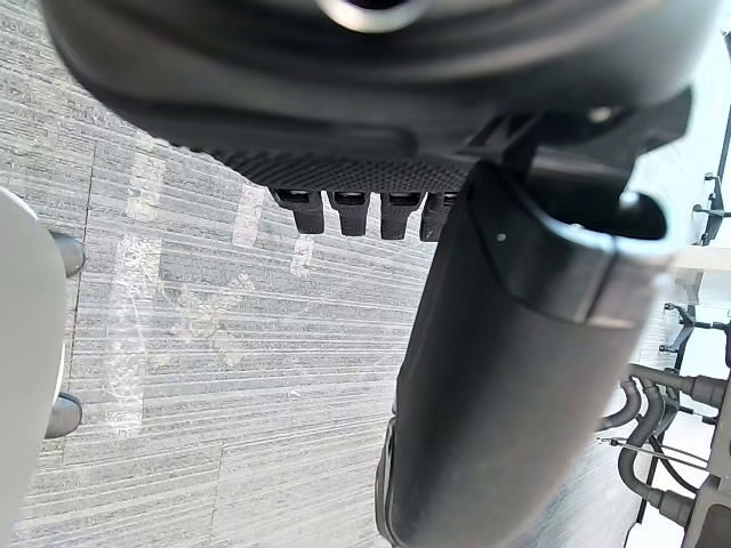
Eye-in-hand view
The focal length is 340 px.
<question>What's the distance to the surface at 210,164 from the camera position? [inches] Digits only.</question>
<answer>22.6</answer>
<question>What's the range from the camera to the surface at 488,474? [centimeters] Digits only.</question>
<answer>6.1</answer>
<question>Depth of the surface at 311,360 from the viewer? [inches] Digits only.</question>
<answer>29.5</answer>
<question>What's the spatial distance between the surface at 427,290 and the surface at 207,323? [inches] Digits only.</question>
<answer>25.0</answer>
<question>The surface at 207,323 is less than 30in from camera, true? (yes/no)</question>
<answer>Yes.</answer>
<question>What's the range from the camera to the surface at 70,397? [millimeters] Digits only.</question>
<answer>502</answer>
